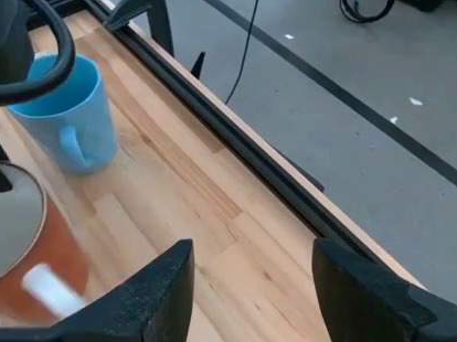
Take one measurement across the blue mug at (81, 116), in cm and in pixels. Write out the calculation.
True size ≈ 7.8 cm
Endpoints: (42, 147), (106, 98)
Size in the image = √((106 - 42)² + (147 - 98)²) = 81 px
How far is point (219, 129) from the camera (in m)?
0.41
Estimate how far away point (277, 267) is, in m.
0.34
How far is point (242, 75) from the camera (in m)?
1.80
